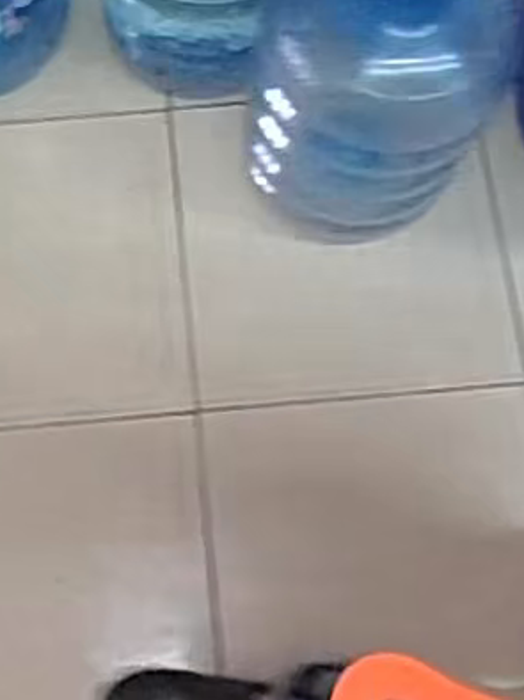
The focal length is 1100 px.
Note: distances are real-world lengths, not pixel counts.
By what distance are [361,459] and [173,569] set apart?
258mm

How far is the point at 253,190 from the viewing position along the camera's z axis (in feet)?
4.648

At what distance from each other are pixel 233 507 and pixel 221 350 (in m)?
0.195

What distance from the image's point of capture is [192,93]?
55.85 inches

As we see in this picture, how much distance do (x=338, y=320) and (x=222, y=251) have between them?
17.3 cm

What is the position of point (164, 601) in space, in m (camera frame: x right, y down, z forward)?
(-0.115, 0.286, 1.306)

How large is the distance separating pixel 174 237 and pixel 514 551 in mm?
554

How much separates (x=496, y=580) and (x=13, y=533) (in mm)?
563

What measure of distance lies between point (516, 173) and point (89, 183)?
541 millimetres

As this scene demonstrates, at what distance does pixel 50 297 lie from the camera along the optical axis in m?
1.375

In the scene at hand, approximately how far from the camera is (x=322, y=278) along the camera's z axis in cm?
143.2

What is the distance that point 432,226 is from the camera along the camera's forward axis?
1.431 meters

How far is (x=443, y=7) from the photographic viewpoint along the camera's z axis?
1059mm

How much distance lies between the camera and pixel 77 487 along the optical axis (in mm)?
1321

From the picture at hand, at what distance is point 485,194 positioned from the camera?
1.411 m

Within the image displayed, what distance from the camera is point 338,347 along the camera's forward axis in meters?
1.413

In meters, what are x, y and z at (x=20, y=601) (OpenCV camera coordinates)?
(-0.281, 0.287, 1.295)

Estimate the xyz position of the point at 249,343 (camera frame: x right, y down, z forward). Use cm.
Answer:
(-1.7, -1.0, 141.3)
